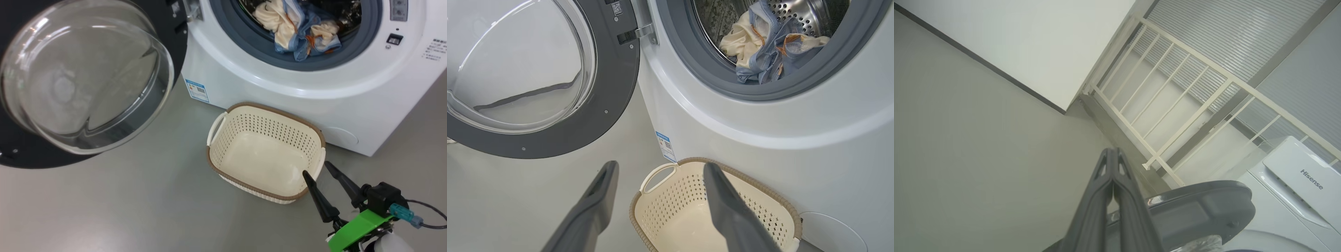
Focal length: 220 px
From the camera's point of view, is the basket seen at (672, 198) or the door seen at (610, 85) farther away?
basket
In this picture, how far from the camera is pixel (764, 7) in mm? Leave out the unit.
346
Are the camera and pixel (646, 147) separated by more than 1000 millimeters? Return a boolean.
false
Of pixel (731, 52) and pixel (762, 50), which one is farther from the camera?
pixel (731, 52)
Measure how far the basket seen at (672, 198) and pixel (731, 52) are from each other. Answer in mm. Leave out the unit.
344
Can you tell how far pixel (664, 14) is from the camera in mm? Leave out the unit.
391
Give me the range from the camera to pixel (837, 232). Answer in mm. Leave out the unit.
334
